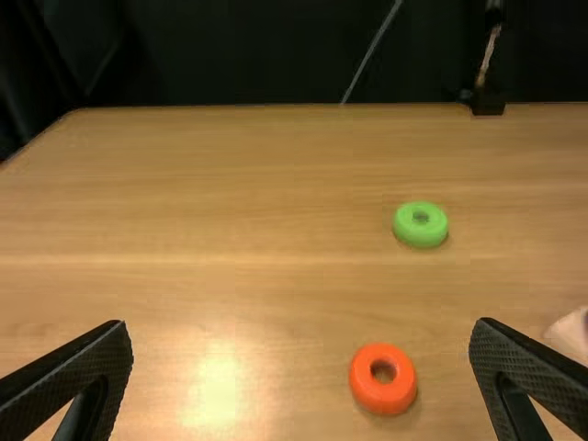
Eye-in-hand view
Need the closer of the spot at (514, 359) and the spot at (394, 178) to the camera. the spot at (514, 359)
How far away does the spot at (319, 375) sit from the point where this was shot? approx. 24.4 centimeters
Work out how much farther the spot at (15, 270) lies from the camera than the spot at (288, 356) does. approx. 7.2 centimeters
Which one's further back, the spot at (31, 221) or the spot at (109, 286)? the spot at (31, 221)
